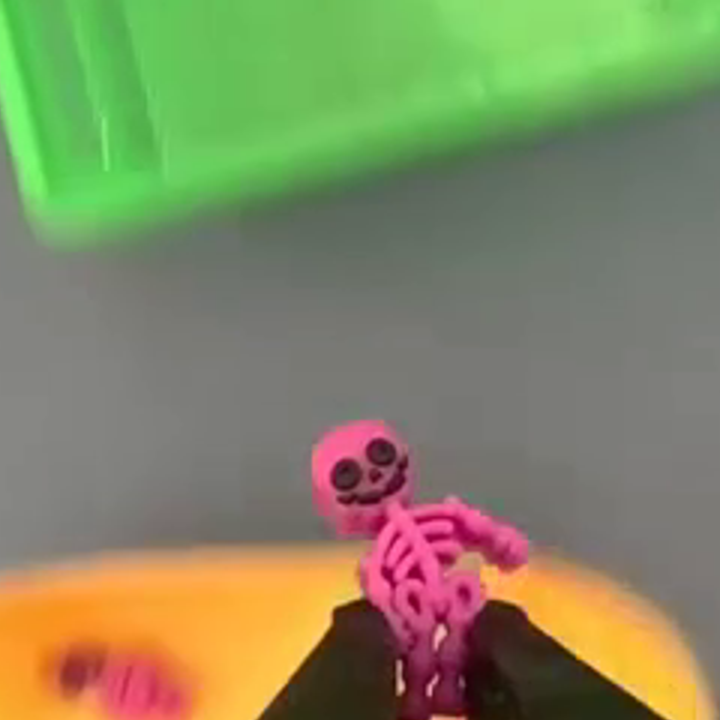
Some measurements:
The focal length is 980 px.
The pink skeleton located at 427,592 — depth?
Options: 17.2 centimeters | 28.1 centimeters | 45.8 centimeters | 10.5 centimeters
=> 10.5 centimeters
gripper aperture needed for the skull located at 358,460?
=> 1.2 centimeters
